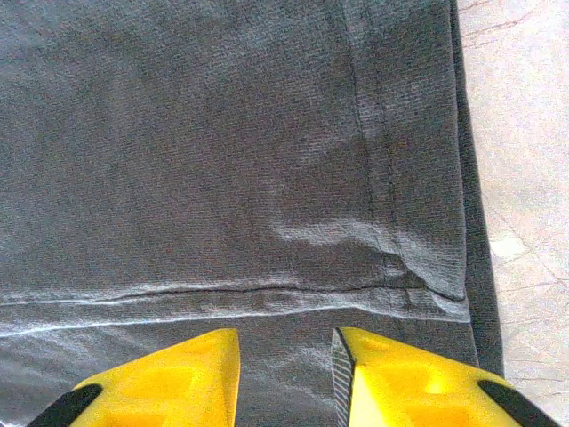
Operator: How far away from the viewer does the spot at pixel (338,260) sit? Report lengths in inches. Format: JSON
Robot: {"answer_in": 4.7}
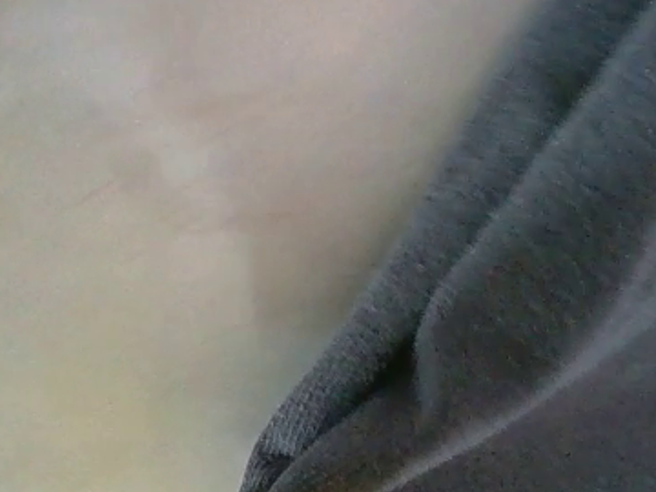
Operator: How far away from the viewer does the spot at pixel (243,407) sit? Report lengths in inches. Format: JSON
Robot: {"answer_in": 3.9}
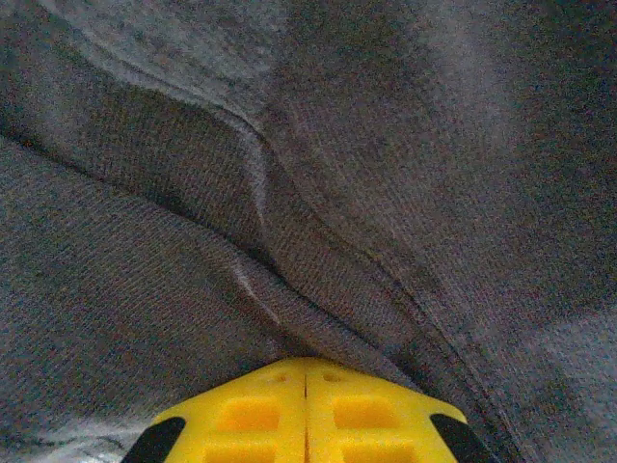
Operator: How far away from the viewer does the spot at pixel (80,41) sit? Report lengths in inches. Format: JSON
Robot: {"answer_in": 2.9}
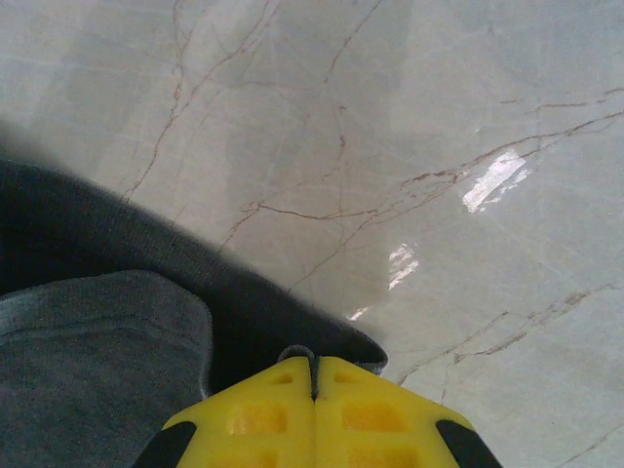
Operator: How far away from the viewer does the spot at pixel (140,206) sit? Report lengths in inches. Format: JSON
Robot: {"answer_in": 3.6}
